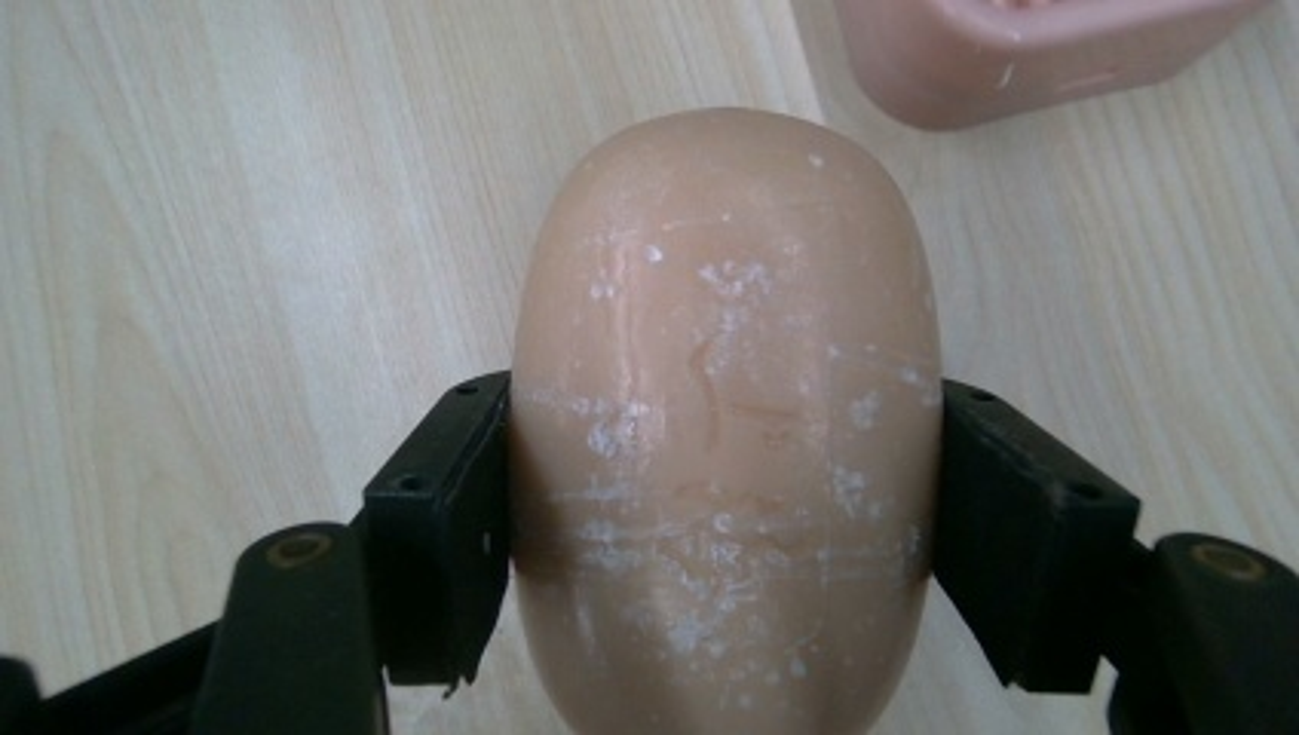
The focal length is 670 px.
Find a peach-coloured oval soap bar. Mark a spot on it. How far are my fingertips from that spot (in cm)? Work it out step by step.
Where the fingertips would meet: pixel (701, 405), depth ≈ 11.2 cm
Peach-coloured oval soap bar: pixel (724, 414), depth ≈ 6.9 cm
Forward = object depth - fingertip depth = 6.9 - 11.2 = -4.3 cm
Right of the fingertips ≈ -0.1 cm
Down from the fingertips ≈ -0.2 cm
Distance = sqrt(forward^2 + right^2 + down^2) = sqrt((-4.3)^2 + (-0.1)^2 + (-0.2)^2) = 4.3 cm
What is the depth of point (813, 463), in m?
0.069
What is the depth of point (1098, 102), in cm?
15.4
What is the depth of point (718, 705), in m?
0.069
